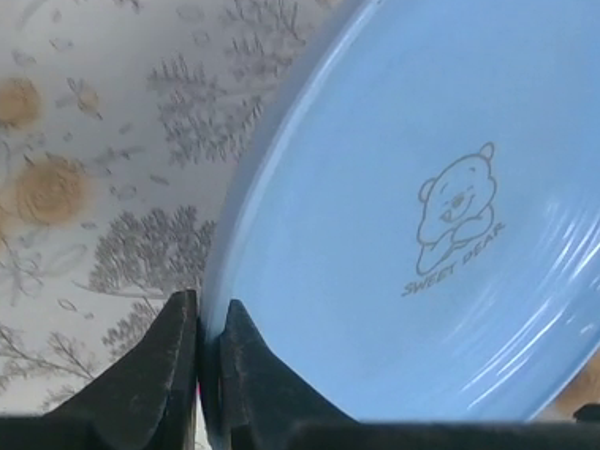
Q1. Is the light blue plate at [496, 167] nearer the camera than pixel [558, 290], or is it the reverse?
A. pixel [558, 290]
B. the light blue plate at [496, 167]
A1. B

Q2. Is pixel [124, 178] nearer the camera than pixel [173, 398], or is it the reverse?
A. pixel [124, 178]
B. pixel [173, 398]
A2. B

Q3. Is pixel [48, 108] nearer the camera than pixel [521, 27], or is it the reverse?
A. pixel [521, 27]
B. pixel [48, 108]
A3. A

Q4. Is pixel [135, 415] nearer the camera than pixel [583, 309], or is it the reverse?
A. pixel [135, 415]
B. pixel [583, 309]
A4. A

